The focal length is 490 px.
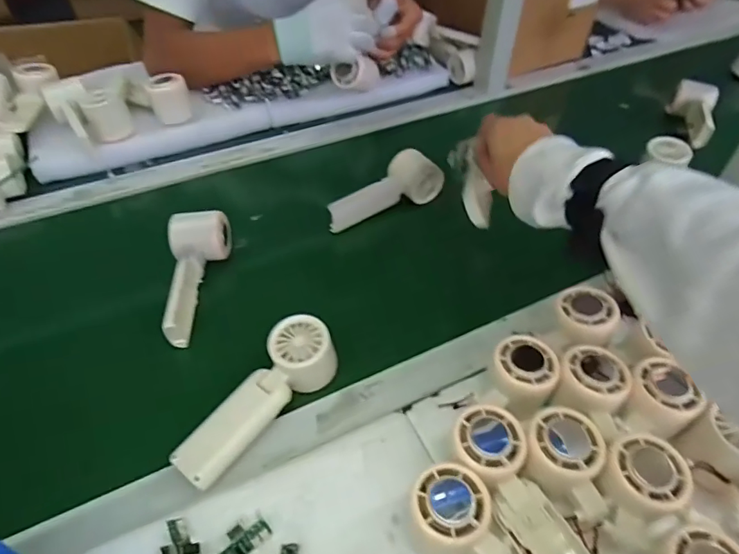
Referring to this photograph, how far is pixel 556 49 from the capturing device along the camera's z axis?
88.9 centimetres

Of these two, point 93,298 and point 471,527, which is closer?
point 471,527

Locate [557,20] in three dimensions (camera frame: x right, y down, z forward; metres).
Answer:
(0.325, -0.443, 0.841)

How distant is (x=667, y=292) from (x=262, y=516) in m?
0.329

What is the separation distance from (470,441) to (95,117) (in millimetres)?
632

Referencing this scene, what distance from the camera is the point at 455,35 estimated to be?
84.9 cm

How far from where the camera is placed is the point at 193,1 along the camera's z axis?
75.8 centimetres

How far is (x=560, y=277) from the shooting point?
554mm

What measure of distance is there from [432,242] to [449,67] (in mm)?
393

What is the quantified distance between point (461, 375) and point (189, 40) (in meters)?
0.677

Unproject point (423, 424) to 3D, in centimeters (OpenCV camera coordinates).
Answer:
(4.7, 12.9, 42.6)

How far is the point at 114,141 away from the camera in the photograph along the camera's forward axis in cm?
67.1

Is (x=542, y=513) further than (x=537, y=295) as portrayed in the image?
No

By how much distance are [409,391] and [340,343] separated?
0.700 feet

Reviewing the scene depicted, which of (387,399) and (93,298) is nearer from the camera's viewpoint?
(387,399)

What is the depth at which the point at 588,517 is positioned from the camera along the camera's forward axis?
0.350 metres

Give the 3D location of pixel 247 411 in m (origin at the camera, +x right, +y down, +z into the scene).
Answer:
(-0.104, 0.114, 0.415)

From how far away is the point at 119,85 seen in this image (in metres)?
0.754

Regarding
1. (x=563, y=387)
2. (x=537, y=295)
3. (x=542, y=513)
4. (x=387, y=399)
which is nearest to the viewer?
(x=542, y=513)

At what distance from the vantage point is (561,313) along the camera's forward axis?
0.456 metres

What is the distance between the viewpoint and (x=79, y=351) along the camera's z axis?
2.211ft

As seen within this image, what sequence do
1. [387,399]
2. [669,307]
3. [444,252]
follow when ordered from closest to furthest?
1. [669,307]
2. [387,399]
3. [444,252]

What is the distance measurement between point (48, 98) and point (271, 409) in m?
0.573
